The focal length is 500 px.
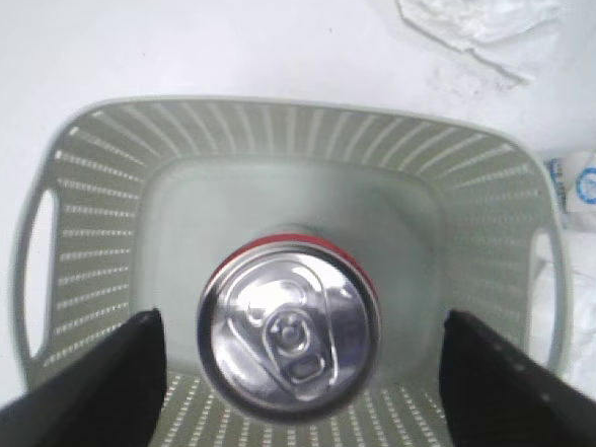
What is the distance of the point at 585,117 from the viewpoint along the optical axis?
28.0 cm

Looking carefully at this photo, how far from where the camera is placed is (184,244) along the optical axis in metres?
0.291

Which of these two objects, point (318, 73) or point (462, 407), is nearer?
point (462, 407)

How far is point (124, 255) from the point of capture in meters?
0.280

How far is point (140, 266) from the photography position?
289mm

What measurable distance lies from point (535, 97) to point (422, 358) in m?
0.160

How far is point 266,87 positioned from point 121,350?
8.50 inches

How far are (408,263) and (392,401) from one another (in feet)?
0.258

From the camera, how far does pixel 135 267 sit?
288 mm

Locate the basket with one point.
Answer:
(98, 169)

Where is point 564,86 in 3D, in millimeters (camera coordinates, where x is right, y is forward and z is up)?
(148, 279, 76)

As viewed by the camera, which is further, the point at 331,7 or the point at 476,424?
the point at 331,7

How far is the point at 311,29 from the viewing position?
28.3 centimetres

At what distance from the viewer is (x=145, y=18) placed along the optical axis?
28.6 cm

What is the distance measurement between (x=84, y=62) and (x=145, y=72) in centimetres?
3.6

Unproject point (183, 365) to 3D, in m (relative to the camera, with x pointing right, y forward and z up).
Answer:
(-0.066, 0.289, -0.082)

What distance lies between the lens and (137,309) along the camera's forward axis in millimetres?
289
